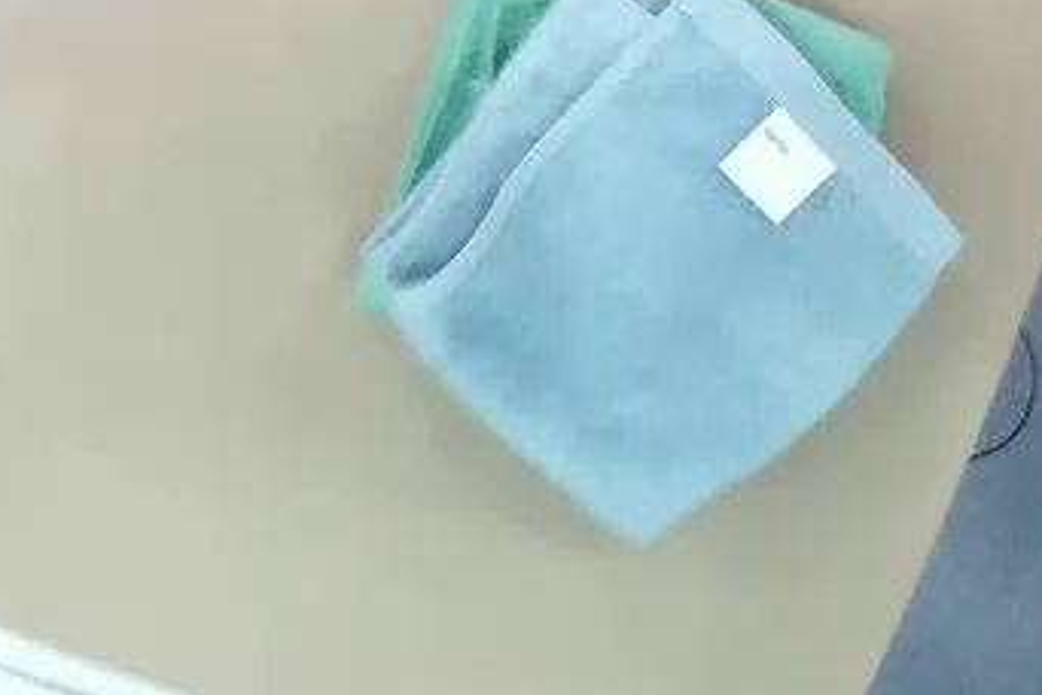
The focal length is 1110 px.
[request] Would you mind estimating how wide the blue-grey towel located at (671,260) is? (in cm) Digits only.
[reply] 18.0
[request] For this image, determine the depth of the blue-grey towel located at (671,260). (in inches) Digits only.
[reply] 16.4
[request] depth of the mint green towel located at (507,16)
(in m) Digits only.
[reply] 0.400
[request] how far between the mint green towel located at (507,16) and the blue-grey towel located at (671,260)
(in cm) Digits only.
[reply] 11.5
